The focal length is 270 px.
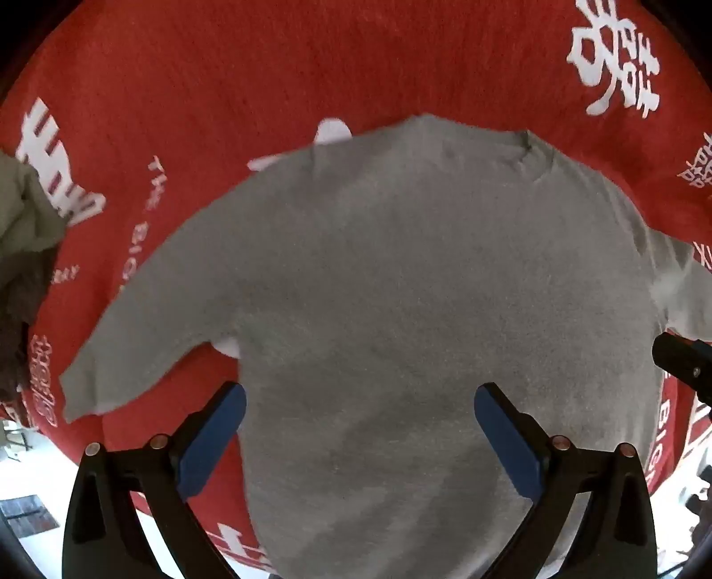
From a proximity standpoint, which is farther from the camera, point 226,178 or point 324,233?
point 226,178

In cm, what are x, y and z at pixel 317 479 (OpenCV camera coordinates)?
(-2.8, 12.2, 16.1)

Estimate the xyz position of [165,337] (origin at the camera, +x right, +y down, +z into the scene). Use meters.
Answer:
(-0.174, 0.031, 0.204)

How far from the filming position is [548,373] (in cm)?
16.3

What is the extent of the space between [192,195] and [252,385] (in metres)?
0.235

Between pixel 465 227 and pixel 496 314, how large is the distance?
0.241 ft

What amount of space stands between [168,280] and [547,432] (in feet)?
1.152

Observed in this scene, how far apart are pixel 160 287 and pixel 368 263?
0.204 m

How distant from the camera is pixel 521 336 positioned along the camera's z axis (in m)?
0.174

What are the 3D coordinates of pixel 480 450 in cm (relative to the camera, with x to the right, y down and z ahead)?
(8.4, 10.0, 15.4)

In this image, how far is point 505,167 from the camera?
218 mm

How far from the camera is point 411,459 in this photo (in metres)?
0.159

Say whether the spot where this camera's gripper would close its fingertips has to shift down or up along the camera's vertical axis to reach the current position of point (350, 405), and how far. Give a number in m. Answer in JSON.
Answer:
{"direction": "down", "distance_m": 0.033}

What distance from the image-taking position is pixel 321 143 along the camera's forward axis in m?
0.239

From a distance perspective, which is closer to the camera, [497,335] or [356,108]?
[497,335]

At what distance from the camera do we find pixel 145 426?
201mm

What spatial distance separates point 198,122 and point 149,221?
0.144m

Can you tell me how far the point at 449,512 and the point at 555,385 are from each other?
0.395 ft

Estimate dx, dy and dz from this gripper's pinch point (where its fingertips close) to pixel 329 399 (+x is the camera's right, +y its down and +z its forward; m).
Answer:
(-0.018, 0.030, 0.046)

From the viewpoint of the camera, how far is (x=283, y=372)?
0.186 meters

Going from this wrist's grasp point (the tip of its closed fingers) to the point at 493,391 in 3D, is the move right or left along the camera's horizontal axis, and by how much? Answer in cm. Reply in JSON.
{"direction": "right", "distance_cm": 5.4}

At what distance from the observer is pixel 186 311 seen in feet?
0.678

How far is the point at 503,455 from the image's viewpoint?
0.253 ft

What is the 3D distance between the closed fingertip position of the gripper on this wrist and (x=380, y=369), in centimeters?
5.2
